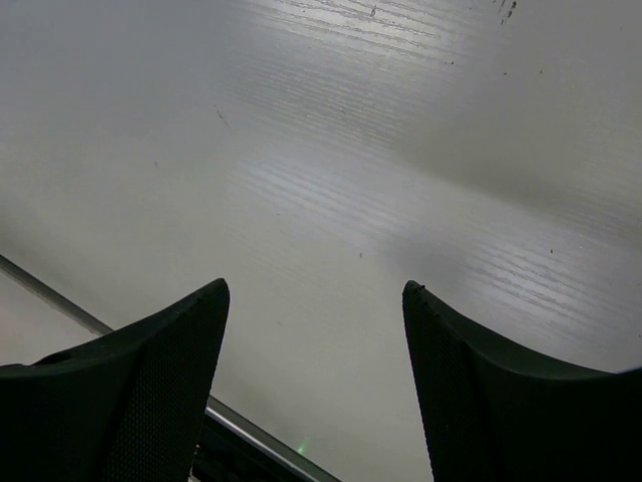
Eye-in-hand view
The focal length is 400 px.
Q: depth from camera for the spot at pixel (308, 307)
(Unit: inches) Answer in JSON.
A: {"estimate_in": 10.2}
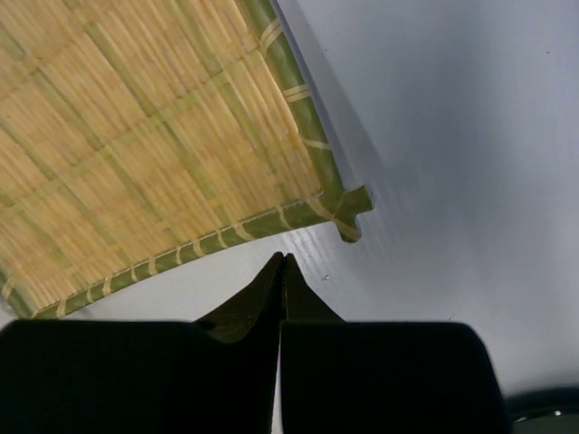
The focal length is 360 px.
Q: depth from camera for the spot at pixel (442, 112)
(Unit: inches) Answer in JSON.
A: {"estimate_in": 5.1}
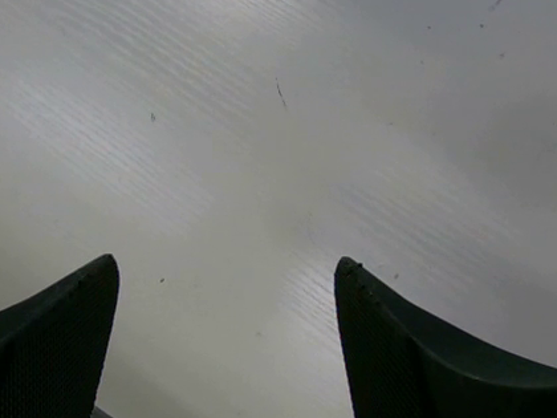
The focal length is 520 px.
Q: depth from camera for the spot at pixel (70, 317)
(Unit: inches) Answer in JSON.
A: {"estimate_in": 4.2}
